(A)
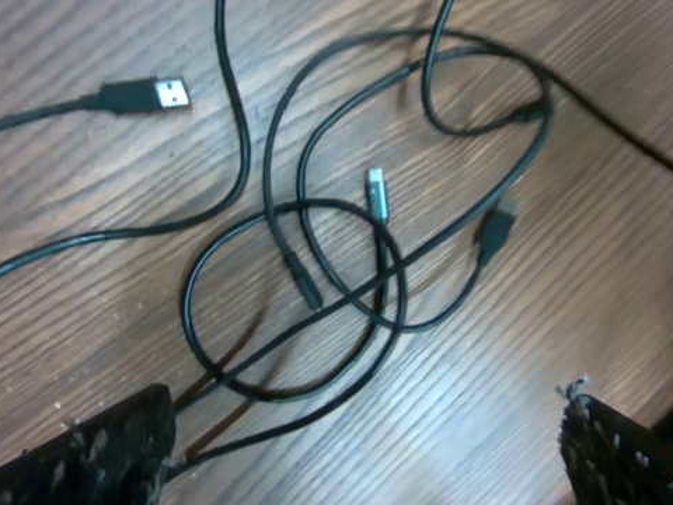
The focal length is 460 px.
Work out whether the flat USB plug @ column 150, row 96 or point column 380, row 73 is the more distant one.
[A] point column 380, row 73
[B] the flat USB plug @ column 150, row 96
A
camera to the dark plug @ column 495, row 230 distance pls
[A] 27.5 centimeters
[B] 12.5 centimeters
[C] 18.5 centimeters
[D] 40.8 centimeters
A
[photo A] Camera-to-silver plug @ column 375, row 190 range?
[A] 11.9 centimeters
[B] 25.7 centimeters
B
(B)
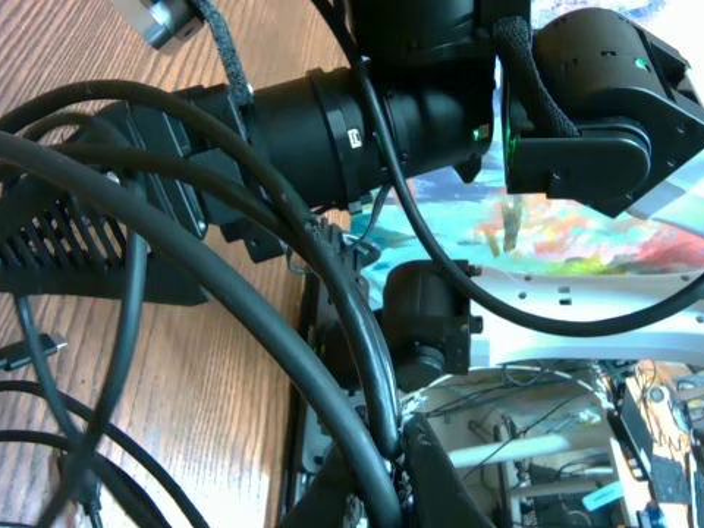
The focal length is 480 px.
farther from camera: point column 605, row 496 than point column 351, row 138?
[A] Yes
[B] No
A
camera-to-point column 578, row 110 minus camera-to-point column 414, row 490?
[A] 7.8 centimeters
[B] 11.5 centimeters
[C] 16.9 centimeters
B
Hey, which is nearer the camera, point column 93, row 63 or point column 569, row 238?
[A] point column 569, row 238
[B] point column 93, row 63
B
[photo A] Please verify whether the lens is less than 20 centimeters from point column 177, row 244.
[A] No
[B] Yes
A
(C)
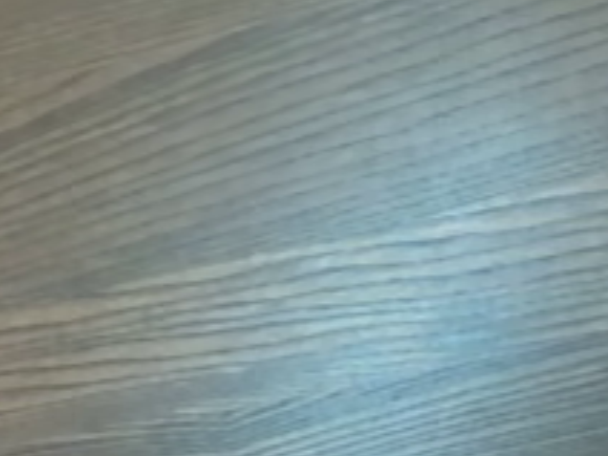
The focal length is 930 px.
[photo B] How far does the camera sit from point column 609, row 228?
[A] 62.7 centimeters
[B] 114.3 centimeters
B
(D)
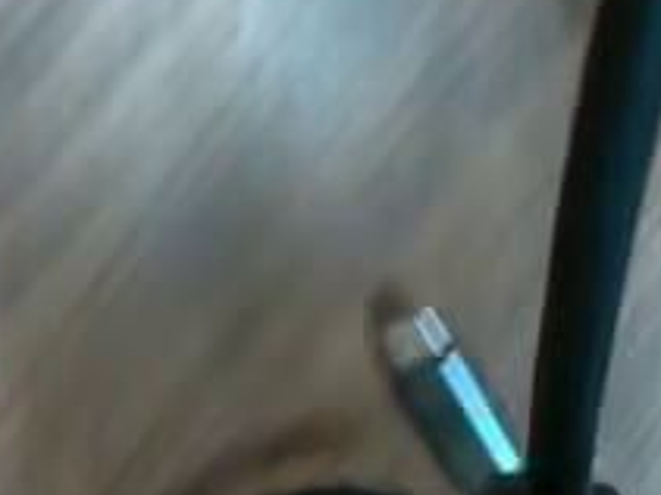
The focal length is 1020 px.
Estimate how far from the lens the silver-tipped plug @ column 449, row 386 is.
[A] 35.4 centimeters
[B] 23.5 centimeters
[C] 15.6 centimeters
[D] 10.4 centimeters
C
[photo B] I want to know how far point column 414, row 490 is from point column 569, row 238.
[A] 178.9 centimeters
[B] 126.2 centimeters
B
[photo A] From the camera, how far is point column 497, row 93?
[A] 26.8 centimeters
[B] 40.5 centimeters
A
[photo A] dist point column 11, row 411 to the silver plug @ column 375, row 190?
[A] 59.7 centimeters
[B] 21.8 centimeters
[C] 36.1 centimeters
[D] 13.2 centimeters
B
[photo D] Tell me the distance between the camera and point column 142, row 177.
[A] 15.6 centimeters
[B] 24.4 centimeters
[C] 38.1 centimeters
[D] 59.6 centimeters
A
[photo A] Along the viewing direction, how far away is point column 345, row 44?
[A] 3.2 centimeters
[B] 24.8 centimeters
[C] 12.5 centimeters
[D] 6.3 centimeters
B
